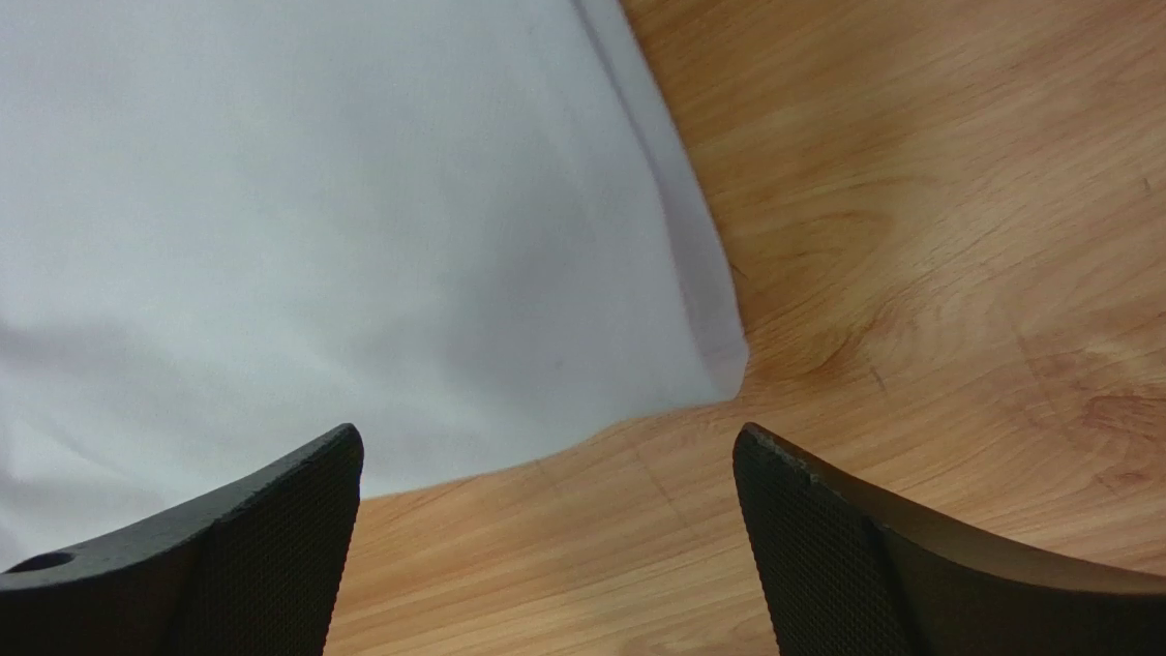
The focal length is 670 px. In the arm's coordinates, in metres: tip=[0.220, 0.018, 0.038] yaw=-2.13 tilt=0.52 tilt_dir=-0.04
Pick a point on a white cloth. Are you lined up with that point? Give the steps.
White cloth: pixel (294, 211)
Going straight down, the gripper lands at: (585, 375)
Offset right in the image ≈ -0.081 m
Offset up in the image ≈ 0.039 m
Image right, in the arm's axes = (cos(yaw), sin(yaw)) = (cos(-2.13), sin(-2.13)) = (-0.531, -0.848)
Image up, in the arm's axes = (-sin(yaw), cos(yaw)) = (0.848, -0.531)
Move = offset right × image right + offset up × image up = -0.081 × (-0.531, -0.848) + 0.039 × (0.848, -0.531) = (0.076, 0.048) m
Goal = tip + move = (0.220, 0.018) + (0.076, 0.048) = (0.296, 0.066) m
Length of the move = √(0.076² + 0.048²) = 0.090 m
Lined up (within 0.02 m)? 0.090 ≥ 0.02, so no
